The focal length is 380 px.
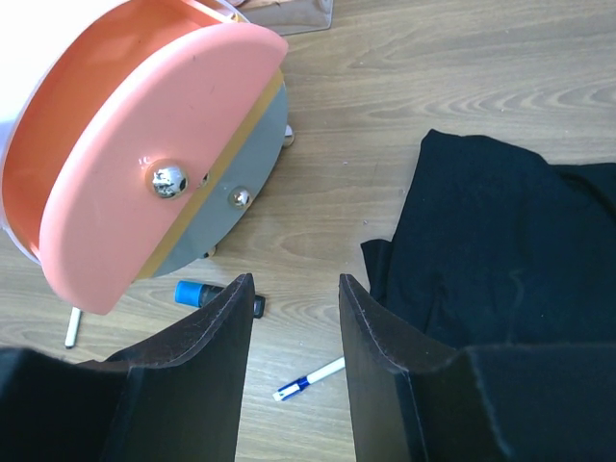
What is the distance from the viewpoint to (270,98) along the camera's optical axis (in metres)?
0.324

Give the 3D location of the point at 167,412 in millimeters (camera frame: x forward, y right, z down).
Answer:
(62, -24, 30)

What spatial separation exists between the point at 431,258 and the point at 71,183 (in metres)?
0.278

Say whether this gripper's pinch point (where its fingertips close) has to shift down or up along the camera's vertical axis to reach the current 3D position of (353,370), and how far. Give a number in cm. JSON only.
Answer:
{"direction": "down", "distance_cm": 1.8}

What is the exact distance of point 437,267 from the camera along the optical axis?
1.103 feet

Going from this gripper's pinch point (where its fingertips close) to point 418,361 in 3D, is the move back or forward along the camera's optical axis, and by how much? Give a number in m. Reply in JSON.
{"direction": "back", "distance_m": 0.081}

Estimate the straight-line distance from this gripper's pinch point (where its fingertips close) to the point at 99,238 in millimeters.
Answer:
126

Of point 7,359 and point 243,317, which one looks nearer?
point 7,359

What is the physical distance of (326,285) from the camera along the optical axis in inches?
15.32

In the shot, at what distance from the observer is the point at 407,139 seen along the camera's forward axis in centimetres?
38.4

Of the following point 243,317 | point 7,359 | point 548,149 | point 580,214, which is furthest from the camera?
point 548,149

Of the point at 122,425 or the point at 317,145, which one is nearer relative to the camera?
the point at 122,425

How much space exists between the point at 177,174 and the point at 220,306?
12.0 cm

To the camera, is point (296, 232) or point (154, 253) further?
point (296, 232)

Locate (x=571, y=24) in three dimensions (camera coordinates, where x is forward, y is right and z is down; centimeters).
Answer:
(35.1, 24.5, -19.6)

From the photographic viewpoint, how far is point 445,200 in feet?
1.103

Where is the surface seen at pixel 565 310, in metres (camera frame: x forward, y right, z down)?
(0.310, 0.212, 0.064)

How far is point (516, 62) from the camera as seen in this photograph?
36.1 centimetres

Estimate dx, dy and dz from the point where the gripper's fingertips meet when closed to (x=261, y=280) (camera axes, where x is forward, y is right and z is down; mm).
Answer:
(263, -48, 32)

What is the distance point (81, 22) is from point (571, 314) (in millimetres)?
396

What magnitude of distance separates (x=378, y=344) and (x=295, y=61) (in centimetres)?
42.2

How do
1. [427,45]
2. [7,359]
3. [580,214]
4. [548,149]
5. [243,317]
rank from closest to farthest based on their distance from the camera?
[7,359], [243,317], [580,214], [548,149], [427,45]

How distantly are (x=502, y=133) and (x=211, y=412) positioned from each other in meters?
0.365

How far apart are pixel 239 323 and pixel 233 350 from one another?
0.011m

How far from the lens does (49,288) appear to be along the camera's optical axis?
50.7 cm

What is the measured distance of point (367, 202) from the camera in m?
0.388

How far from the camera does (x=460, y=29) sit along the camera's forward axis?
0.383 metres
